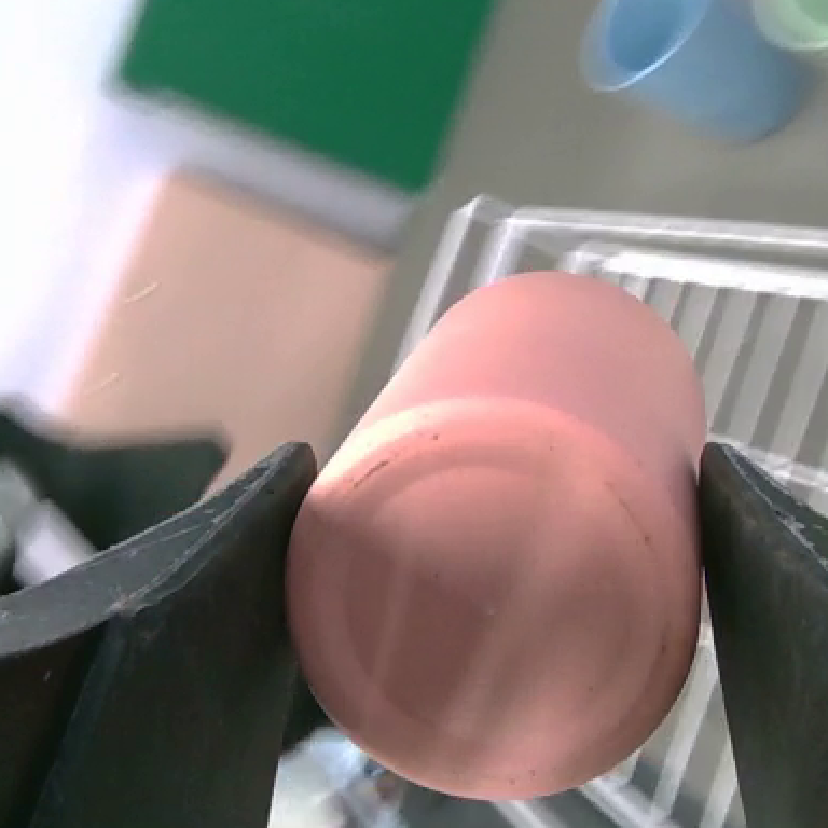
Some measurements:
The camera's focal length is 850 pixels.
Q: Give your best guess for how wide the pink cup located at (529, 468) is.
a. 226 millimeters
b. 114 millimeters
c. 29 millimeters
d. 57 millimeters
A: d
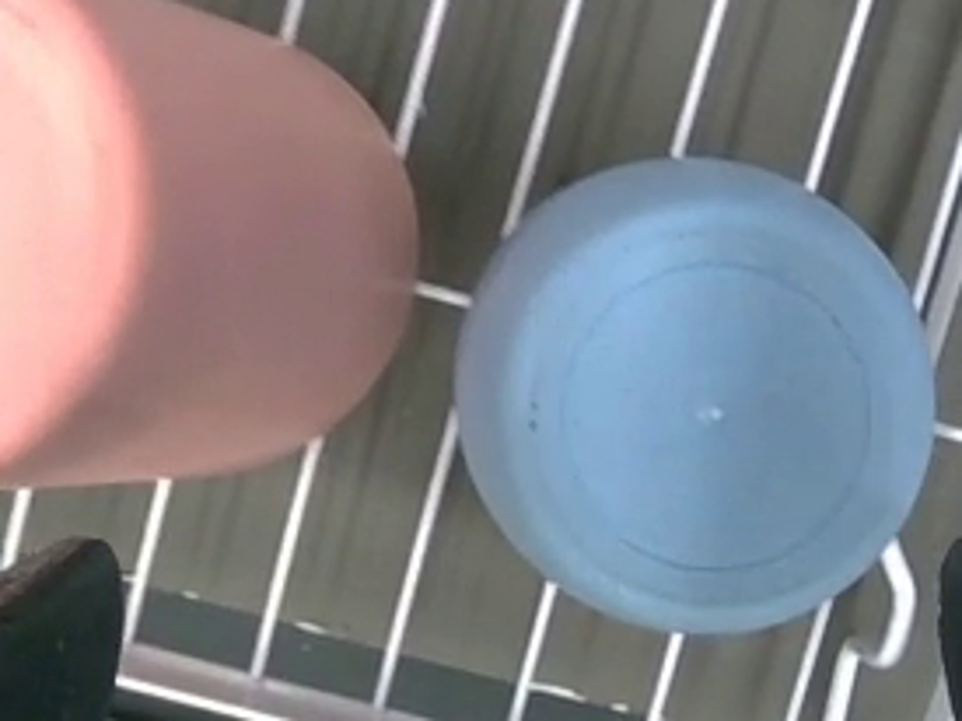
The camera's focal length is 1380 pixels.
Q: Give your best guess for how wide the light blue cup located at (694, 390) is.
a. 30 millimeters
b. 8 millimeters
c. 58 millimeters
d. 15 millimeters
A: c
